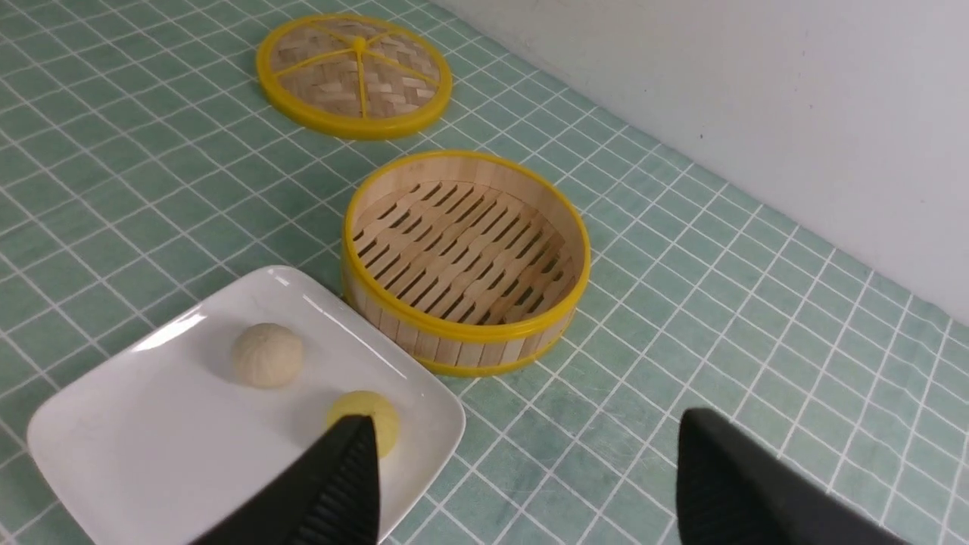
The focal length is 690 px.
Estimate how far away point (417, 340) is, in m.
0.563
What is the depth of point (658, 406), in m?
0.614
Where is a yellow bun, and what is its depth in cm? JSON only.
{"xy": [361, 402], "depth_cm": 50.6}
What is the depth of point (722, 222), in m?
0.806
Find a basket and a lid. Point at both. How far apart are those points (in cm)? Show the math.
Basket: at (465, 237), depth ≈ 66.5 cm
Lid: at (354, 76), depth ≈ 78.7 cm
Difference across the image ≈ 23.3 cm
Depth difference = 78.7 − 66.5 = 12.2 cm
Total distance = √(difference across the image² + depth difference²) = √(23.3² + 12.2²) = 26.3 cm
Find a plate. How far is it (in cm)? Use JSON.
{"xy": [160, 441], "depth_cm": 49.6}
